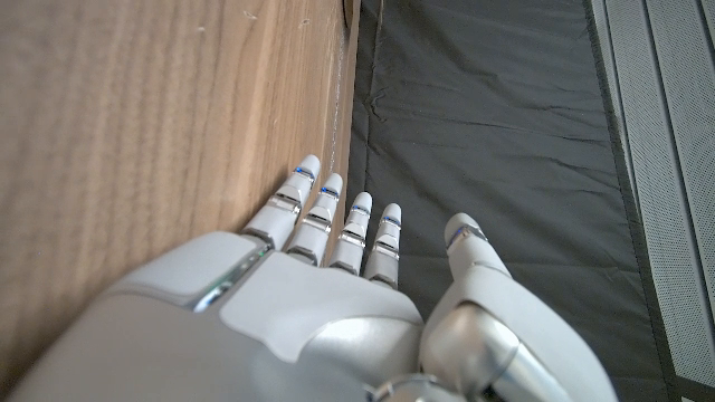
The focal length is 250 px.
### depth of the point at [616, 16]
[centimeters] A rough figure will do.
Roughly 135 centimeters.

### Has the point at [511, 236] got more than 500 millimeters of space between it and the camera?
yes

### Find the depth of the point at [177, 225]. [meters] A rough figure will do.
The depth is 0.08 meters.

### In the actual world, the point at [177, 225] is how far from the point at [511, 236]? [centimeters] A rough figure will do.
The distance is about 73 centimeters.

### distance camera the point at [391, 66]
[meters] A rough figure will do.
Somewhere near 0.75 meters.

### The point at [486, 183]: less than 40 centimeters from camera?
no

